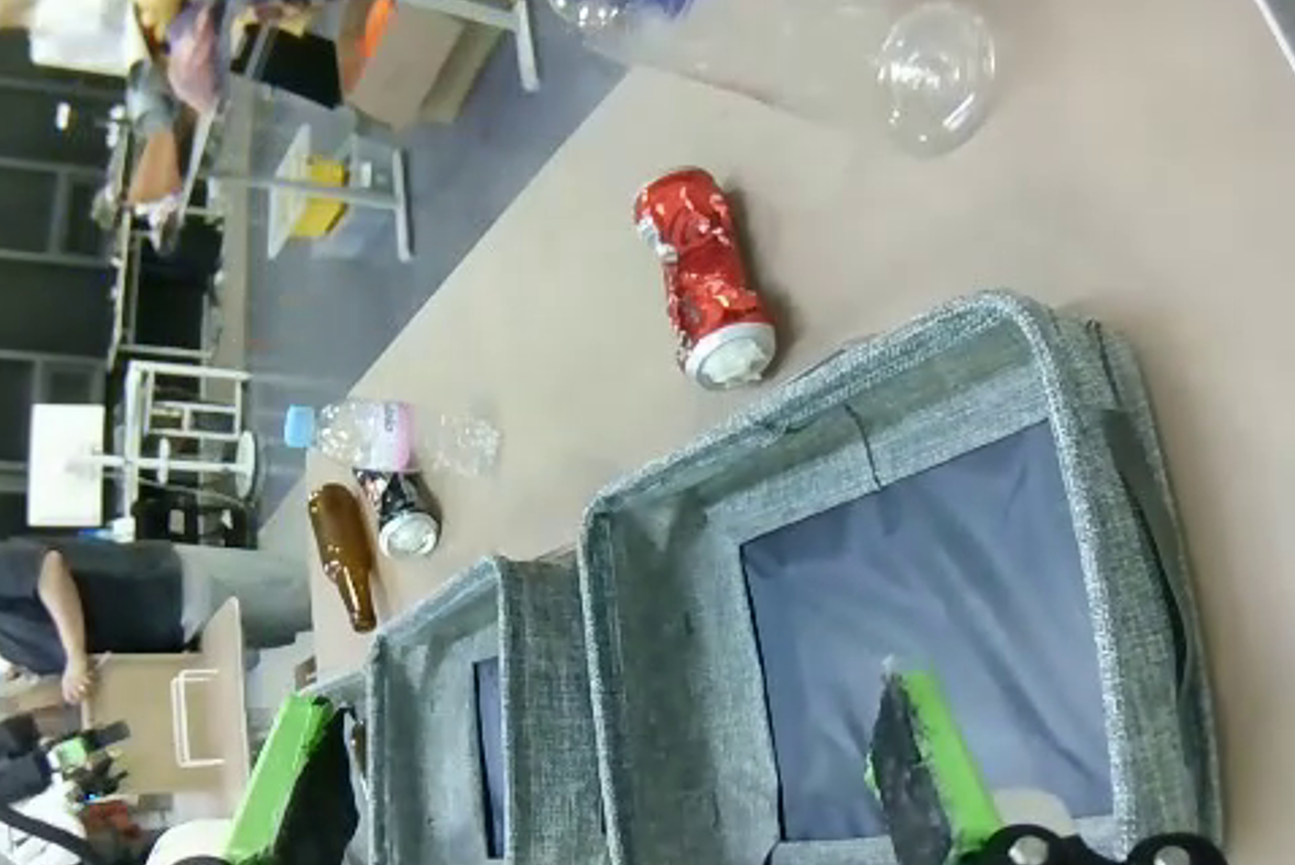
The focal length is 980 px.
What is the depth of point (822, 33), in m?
0.347
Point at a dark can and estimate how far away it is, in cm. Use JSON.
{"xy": [399, 500], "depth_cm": 91.3}
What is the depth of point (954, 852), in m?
0.110
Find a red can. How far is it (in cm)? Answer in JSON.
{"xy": [724, 329], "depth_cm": 49.4}
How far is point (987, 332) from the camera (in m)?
0.335
